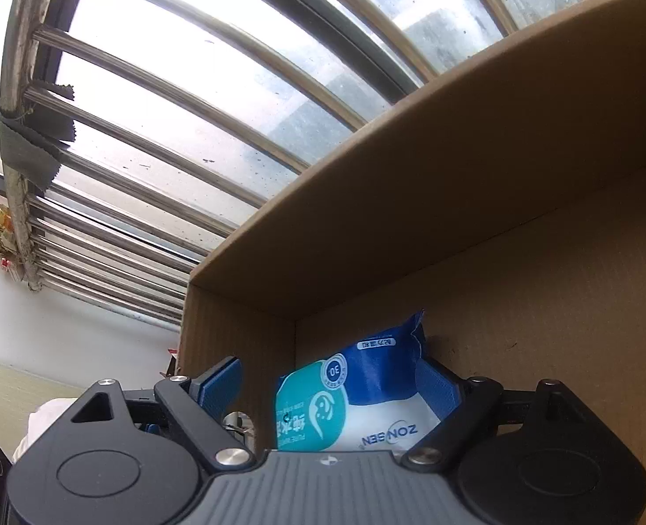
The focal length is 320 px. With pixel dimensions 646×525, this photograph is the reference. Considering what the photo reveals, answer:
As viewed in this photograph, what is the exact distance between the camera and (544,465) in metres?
0.043

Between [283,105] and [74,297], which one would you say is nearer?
[283,105]

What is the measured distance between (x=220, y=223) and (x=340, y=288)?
502 mm

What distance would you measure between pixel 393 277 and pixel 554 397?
0.555 ft

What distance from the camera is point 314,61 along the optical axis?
389 millimetres

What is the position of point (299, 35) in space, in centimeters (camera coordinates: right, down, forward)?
(-3.2, -29.8, 35.4)

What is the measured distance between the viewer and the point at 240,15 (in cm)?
32.4

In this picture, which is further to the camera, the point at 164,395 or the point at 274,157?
the point at 274,157

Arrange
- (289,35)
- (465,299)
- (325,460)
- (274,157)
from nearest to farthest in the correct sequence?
(325,460), (465,299), (289,35), (274,157)

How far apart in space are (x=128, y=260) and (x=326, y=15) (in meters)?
0.896

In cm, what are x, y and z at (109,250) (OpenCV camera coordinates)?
(-64.7, -4.7, 84.7)

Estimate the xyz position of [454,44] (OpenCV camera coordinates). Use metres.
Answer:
(0.172, -0.295, 0.343)

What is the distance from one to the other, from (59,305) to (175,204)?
108.6 centimetres

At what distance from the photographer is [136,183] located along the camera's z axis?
0.576 meters

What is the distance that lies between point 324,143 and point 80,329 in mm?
1382

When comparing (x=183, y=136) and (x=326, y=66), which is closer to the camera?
(x=326, y=66)

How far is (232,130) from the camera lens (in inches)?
18.78

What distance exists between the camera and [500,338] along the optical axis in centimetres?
16.2

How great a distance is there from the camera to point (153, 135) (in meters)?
0.483

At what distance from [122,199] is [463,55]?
714 mm

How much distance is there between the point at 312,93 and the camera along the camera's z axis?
42.7cm

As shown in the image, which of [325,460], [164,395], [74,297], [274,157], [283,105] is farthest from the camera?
[74,297]

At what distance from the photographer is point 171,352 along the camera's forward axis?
136.5cm
